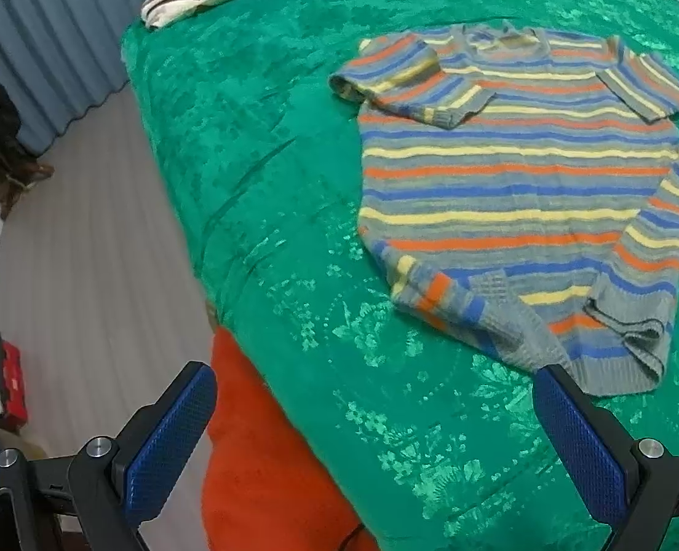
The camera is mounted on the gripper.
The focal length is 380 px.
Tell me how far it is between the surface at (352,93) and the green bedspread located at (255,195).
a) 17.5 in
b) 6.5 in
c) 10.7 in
b
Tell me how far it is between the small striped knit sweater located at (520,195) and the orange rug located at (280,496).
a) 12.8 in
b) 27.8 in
a
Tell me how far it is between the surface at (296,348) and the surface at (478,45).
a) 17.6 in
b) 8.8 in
a
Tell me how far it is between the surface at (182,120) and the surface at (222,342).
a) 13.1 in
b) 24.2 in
a
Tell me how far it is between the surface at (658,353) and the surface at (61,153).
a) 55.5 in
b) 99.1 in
b
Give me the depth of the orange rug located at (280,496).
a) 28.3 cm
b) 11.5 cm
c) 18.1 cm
a
